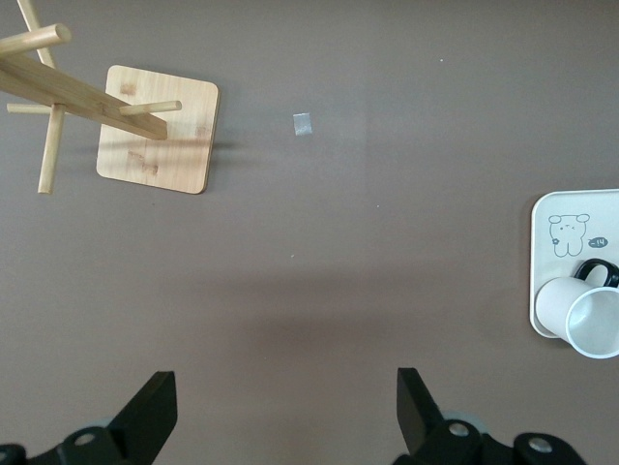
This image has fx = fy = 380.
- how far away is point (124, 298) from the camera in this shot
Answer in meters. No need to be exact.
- I'd say 0.57 meters.
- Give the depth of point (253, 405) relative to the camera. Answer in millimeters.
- It's roughly 586 millimeters from the lens.
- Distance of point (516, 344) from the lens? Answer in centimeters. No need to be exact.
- It's 57 centimeters away.
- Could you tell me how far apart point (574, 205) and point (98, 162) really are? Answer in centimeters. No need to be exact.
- Straight line: 70 centimeters.
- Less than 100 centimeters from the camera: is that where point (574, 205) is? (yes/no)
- Yes.
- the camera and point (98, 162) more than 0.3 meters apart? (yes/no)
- Yes.
